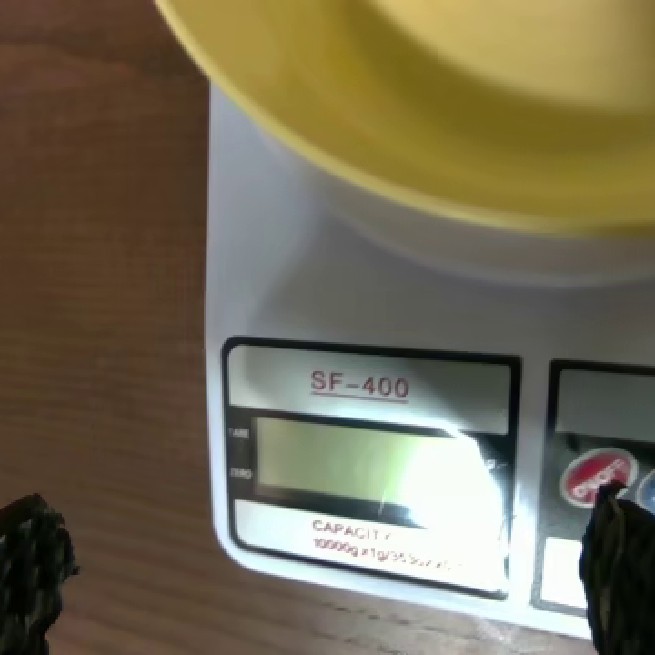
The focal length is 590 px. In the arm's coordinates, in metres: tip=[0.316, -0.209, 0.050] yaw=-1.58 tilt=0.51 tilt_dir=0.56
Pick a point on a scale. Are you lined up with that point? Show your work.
Scale: at (437, 401)
Where the gripper would land: (373, 473)
Gap right in the image ≈ 0.015 m
Gap up in the image ≈ 0.017 m
Image right, in the arm's axes = (cos(yaw), sin(yaw)) = (cos(-1.58), sin(-1.58)) = (-0.009, -1.000)
Image up, in the arm's axes = (-sin(yaw), cos(yaw)) = (1.000, -0.009)
Move = gap right × image right + gap up × image up = 0.015 × (-0.009, -1.000) + 0.017 × (1.000, -0.009) = (0.017, -0.015) m
Target = tip + move = (0.316, -0.209) + (0.017, -0.015) = (0.333, -0.224) m
Distance to move = √(0.017² + (-0.015)²) = 0.023 m
Lined up (within 0.02 m)? 0.023 ≥ 0.02, so no
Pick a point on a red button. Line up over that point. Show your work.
Red button: at (606, 464)
Where the gripper would land: (373, 473)
Gap right in the image ≈ 0.048 m
Gap up in the image ≈ 0.006 m
Image right, in the arm's axes = (cos(yaw), sin(yaw)) = (cos(-1.58), sin(-1.58)) = (-0.009, -1.000)
Image up, in the arm's axes = (-sin(yaw), cos(yaw)) = (1.000, -0.009)
Move = gap right × image right + gap up × image up = 0.048 × (-0.009, -1.000) + 0.006 × (1.000, -0.009) = (0.006, -0.048) m
Target = tip + move = (0.316, -0.209) + (0.006, -0.048) = (0.322, -0.257) m
Distance to move = √(0.006² + (-0.048)²) = 0.048 m
Lined up before the move (within 0.02 m)? 0.048 ≥ 0.02, so no
